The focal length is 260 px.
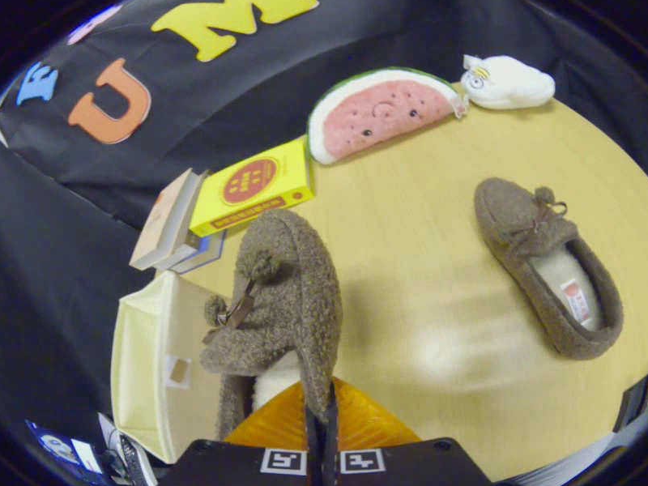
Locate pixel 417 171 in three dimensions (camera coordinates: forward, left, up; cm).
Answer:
(39.6, -15.2, 13.8)

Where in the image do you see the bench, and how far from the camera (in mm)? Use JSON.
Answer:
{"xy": [419, 212], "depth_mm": 350}

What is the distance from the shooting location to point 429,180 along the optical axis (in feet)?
1.230

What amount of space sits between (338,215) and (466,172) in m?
0.221

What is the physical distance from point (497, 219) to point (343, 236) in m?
0.223

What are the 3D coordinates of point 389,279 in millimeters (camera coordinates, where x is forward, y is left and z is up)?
(316, -81, -51)

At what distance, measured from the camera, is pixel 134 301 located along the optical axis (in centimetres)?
32.3

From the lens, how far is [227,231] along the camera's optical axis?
1.851 ft

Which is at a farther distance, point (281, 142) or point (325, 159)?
point (281, 142)

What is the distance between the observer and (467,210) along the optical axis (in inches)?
12.42

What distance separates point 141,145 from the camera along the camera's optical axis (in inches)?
25.78

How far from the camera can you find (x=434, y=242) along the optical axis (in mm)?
313

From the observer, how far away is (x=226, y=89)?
56.7 cm

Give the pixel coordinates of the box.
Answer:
[152,366]

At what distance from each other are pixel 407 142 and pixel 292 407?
0.499 meters

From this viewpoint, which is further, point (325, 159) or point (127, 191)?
point (127, 191)

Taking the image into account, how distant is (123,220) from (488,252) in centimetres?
125.6

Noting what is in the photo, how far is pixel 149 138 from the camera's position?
64.5cm

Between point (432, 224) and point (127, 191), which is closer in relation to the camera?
point (432, 224)
